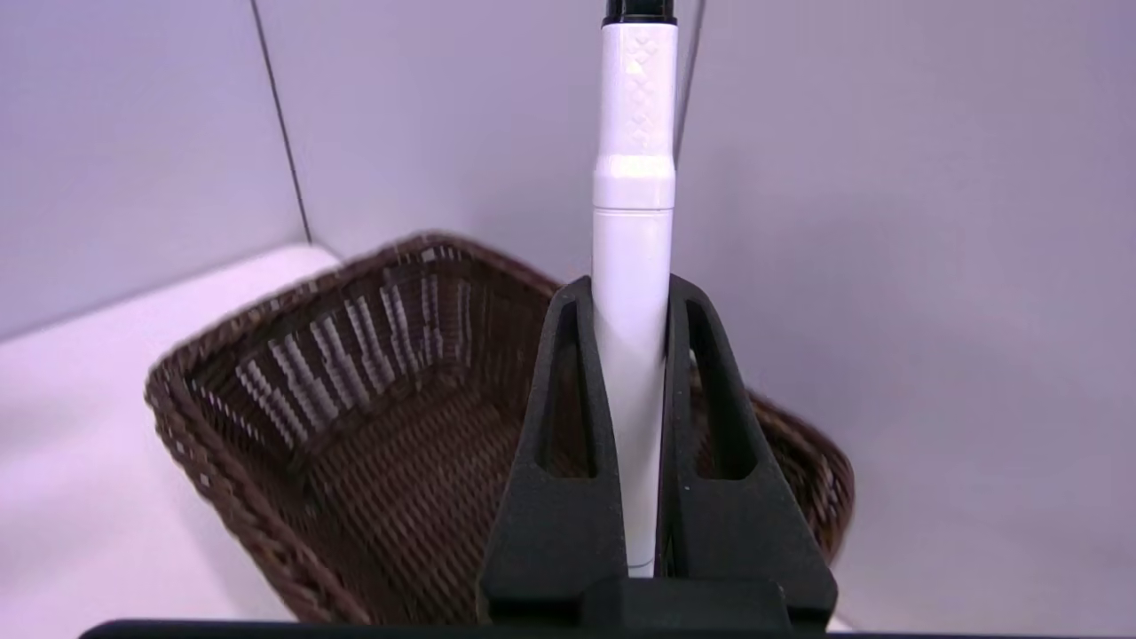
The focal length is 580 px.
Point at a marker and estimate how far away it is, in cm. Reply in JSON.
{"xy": [632, 221], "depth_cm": 10.2}
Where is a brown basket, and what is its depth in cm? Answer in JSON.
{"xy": [294, 417], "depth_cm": 34.0}
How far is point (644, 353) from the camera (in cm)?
10.9
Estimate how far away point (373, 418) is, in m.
0.374
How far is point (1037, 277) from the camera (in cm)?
18.2
